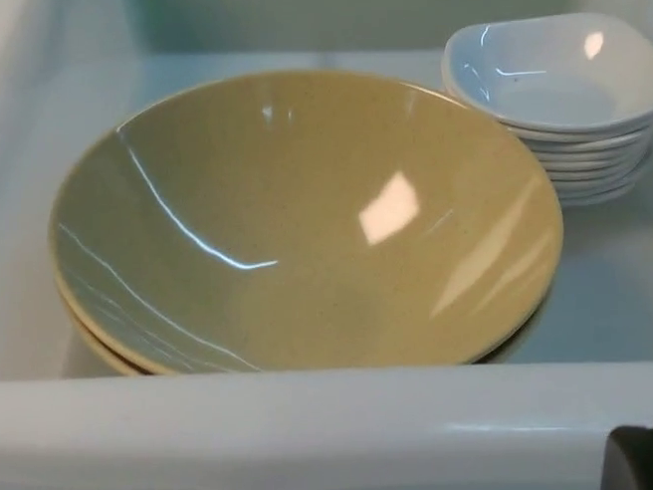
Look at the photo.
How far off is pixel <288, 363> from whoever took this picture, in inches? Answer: 17.0 inches
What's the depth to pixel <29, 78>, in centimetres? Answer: 43.5 centimetres
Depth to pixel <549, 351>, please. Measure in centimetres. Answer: 46.2 centimetres
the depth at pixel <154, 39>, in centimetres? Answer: 69.1 centimetres
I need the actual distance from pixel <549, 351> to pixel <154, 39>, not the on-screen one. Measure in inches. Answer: 15.6 inches
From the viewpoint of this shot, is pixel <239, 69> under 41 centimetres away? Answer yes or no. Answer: no
